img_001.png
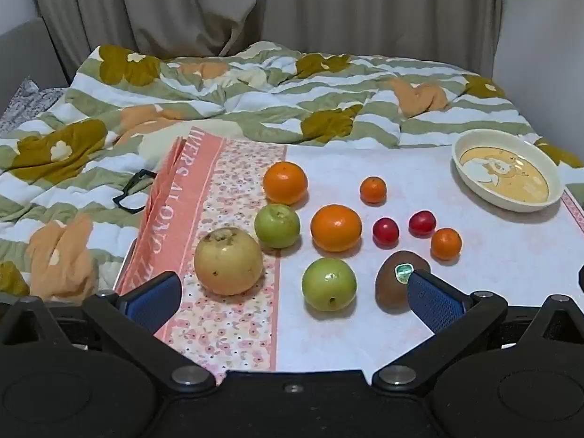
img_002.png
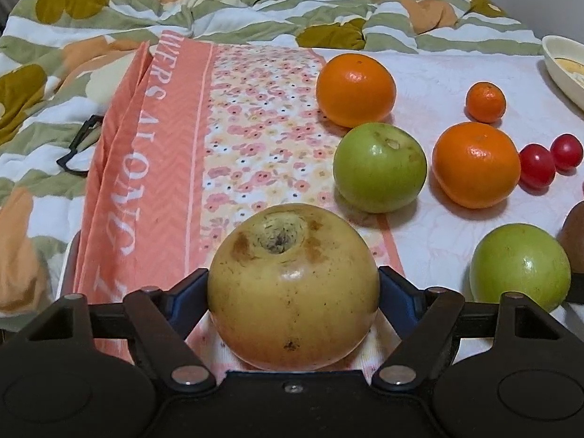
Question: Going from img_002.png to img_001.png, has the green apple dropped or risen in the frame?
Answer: dropped

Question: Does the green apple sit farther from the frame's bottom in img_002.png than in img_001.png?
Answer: yes

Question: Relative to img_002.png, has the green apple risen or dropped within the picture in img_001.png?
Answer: dropped

